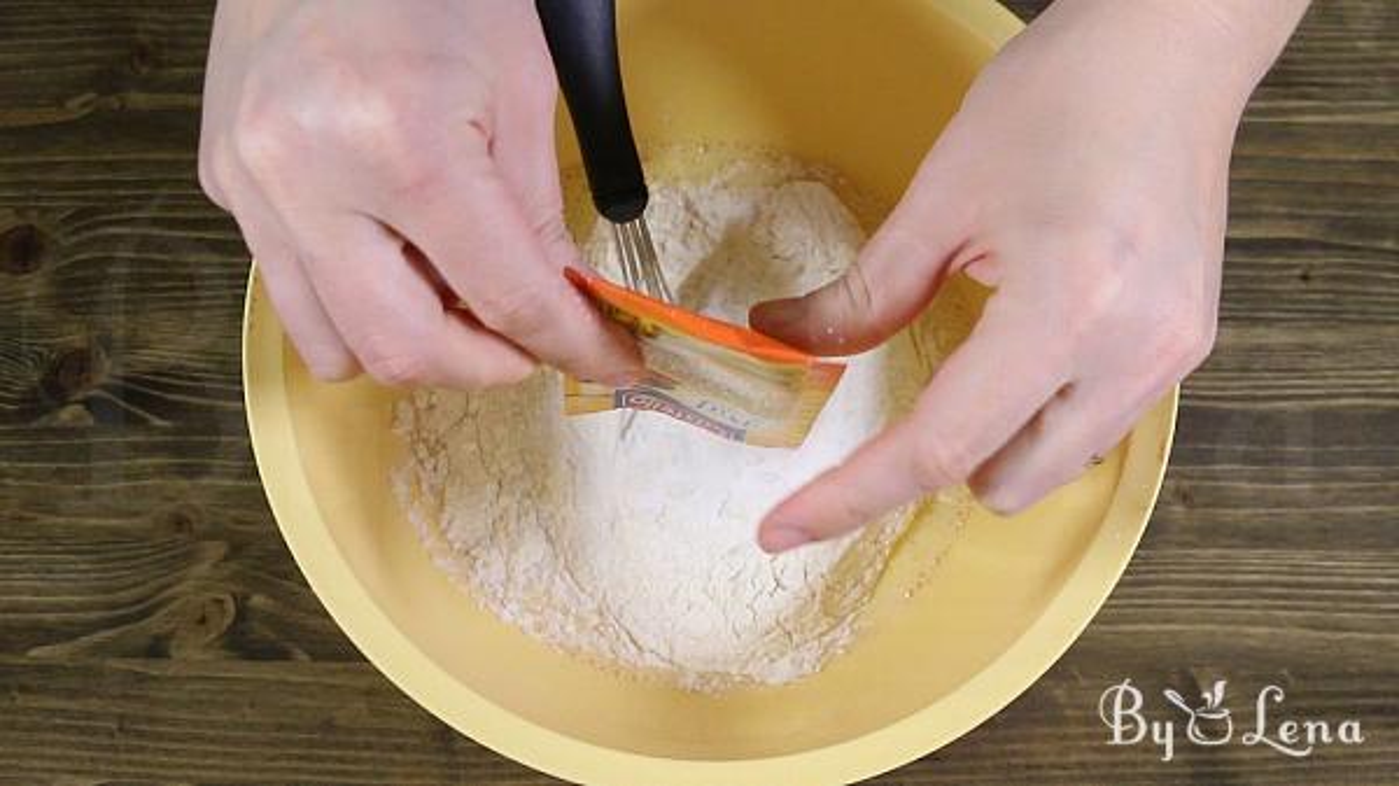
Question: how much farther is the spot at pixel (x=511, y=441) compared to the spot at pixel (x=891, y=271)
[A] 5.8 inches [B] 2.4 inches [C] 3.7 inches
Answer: [C] 3.7 inches

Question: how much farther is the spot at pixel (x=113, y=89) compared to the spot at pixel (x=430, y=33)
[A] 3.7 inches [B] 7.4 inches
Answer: [B] 7.4 inches

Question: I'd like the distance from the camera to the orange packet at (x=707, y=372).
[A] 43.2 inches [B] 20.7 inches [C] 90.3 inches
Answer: [B] 20.7 inches

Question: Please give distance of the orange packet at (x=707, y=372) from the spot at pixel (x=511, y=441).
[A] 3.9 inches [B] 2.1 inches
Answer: [A] 3.9 inches

